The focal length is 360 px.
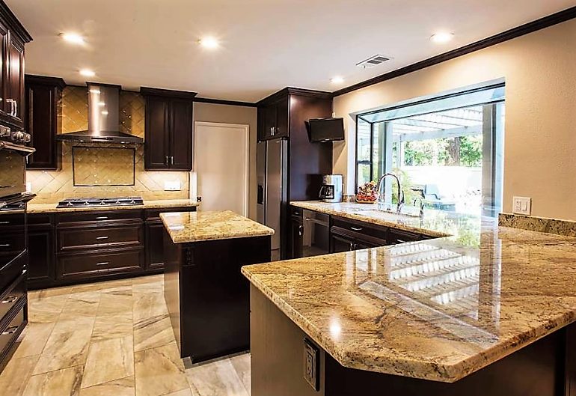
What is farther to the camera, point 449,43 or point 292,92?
point 292,92

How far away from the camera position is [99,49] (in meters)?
3.22

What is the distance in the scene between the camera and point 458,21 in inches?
100

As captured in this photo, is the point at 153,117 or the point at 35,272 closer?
the point at 35,272

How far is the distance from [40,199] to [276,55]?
11.2ft

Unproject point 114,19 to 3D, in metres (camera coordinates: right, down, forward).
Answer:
(-1.24, -1.27, 2.60)

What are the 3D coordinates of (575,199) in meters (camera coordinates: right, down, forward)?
(1.85, 0.01, 2.34)

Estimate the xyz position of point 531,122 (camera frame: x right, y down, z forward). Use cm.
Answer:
(174, -54, 259)

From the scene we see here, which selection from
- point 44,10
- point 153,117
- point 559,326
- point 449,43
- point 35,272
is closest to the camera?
point 559,326

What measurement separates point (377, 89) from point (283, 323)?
345 centimetres

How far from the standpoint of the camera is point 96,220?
13.9 ft

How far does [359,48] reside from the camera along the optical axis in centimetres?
312

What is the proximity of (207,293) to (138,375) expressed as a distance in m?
0.67

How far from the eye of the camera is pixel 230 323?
2.56 meters

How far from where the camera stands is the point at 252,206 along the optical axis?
5.63 meters

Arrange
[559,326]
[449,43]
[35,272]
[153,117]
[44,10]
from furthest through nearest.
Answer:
[153,117]
[35,272]
[449,43]
[44,10]
[559,326]

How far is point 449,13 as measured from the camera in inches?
95.5

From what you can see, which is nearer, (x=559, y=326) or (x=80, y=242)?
(x=559, y=326)

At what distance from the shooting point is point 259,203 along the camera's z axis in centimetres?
546

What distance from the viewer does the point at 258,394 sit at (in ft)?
4.91

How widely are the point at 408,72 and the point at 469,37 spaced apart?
2.76 ft

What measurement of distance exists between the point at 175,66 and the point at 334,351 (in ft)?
11.7

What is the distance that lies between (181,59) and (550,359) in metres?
3.49
